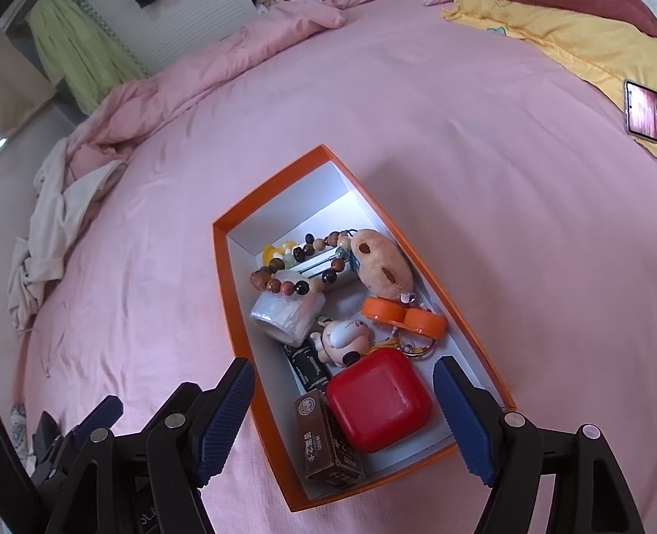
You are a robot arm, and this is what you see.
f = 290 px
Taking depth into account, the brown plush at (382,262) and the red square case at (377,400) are 81 mm apart.
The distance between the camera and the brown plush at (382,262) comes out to 173 mm.
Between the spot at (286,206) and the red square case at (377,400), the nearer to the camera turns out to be the red square case at (377,400).
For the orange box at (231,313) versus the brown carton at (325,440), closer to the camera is the brown carton.
